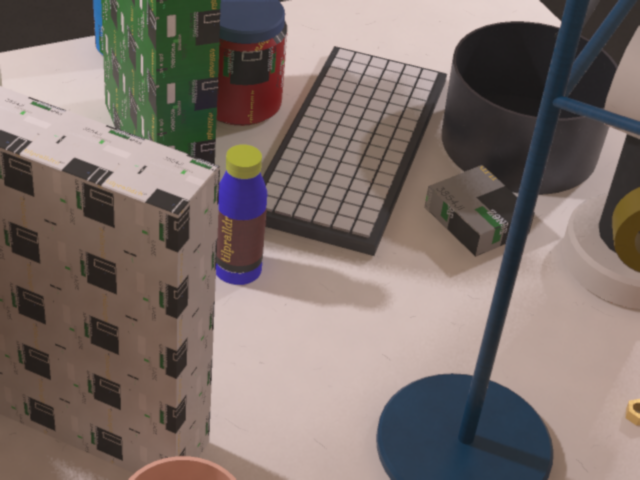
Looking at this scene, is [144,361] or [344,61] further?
[344,61]

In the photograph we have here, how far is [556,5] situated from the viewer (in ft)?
10.935

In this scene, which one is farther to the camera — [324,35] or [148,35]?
[324,35]

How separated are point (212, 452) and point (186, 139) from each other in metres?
0.287

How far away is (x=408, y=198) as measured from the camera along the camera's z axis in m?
1.246

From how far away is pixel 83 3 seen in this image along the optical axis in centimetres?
315.3

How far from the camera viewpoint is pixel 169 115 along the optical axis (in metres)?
1.098

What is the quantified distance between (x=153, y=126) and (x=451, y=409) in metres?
0.356

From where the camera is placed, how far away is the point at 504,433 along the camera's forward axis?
101.9 cm

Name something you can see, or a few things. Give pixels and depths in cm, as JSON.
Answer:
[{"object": "jar", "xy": [251, 61], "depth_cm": 124.8}, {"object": "box", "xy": [473, 209], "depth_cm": 119.7}]

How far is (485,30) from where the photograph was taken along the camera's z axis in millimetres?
1312

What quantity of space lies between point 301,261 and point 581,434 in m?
0.298

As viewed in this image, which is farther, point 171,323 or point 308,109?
point 308,109

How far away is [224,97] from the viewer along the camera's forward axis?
1.279 meters

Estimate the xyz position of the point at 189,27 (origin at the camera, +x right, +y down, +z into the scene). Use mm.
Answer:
(-107, -175, 1044)

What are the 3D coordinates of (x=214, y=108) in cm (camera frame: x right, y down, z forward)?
(-9.2, -11.5, 111.1)

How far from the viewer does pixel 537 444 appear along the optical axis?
1014 mm

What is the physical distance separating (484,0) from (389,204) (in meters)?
0.425
